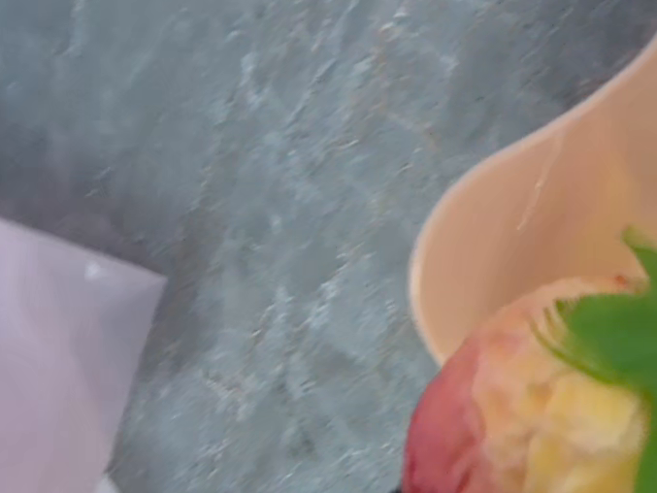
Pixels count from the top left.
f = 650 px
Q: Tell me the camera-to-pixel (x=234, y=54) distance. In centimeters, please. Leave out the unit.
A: 23
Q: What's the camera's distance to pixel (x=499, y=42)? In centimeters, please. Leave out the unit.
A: 18
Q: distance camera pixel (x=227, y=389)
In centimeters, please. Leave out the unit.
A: 26
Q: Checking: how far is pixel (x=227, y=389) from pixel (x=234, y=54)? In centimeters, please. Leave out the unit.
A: 11
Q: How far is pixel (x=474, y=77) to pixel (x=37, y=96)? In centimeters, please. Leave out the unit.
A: 17
